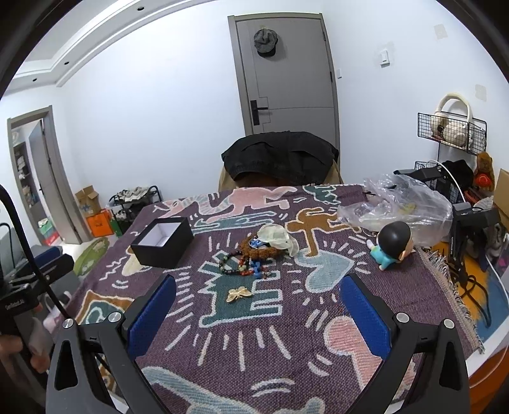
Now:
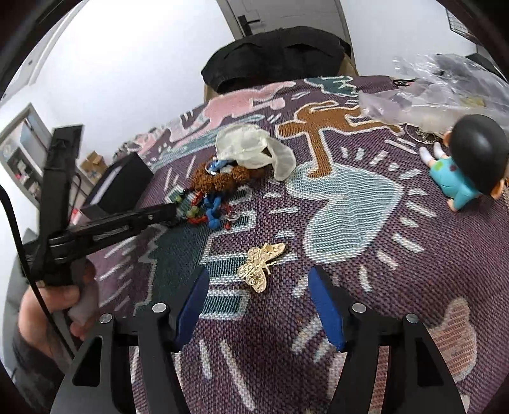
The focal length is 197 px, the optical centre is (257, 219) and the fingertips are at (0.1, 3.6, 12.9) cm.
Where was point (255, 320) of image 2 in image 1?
[287, 315]
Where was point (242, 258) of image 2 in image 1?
[275, 291]
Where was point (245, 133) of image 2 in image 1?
[277, 229]
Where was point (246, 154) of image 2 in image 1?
[278, 241]
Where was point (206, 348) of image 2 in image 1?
[260, 332]
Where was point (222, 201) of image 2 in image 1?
[260, 264]
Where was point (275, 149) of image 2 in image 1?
[291, 240]
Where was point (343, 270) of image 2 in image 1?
[324, 295]
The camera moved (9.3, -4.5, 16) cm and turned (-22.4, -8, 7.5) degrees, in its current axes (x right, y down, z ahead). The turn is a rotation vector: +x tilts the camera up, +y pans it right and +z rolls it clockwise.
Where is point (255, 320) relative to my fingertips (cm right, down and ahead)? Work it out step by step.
In image 1: (287, 315)
Lens distortion: too large to triangulate
Estimated depth ≈ 12.1 cm
Right of the camera ≈ -0.1 cm
Down from the camera ≈ 6.9 cm
From the fingertips = (right, down, depth) − fingertips = (-0.1, 6.9, 12.1) − (0.1, 3.6, 12.9) = (-0.2, 3.3, -0.8) cm
Between the fingers? no
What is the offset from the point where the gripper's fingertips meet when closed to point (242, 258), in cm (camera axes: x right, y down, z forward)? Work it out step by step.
In image 1: (275, 291)
Lens distortion: small
Without the rotation = (275, 291) rotated by (22.4, 8, -7.5) degrees = (306, 207)
Parallax in x = 306 − 242 = 64 px
Pixels from centre = 306 − 257 = 49 px
Depth = (focal length × move right − pixels from centre × move ahead) / parallax = (197 × 9.3 − 49 × 16) / 64 = (1832.1 − 784) / 64 = 1048.1 / 64 = 16.4 cm
Right of the camera = (x − centre x) × depth / focal length = (242 − 257) × 16.4 / 197 = -1.2 cm
Down from the camera = (y − centre y) × depth / focal length = (258 − 219) × 16.4 / 197 = 3.2 cm
From the fingertips = (right, down, depth) − fingertips = (-1.2, 3.2, 16.4) − (0.1, 3.6, 12.9) = (-1.3, -0.4, 3.5) cm
Between the fingers? no
